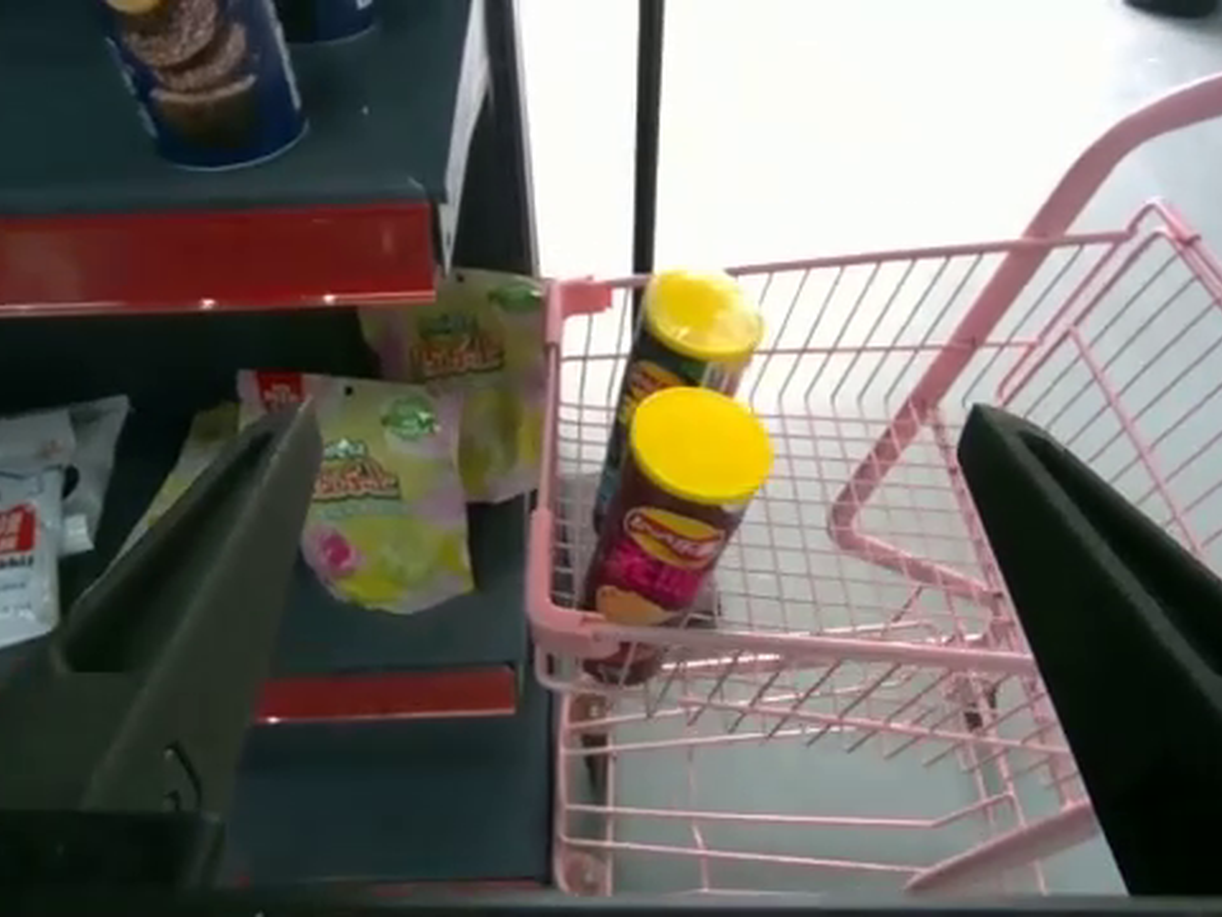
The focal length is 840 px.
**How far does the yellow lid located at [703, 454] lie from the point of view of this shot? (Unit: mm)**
I'd say 392 millimeters.

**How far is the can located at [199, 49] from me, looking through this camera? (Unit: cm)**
That's 31.4 centimeters.

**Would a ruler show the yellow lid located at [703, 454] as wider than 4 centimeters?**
Yes

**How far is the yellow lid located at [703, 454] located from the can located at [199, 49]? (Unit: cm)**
~26.5 centimeters

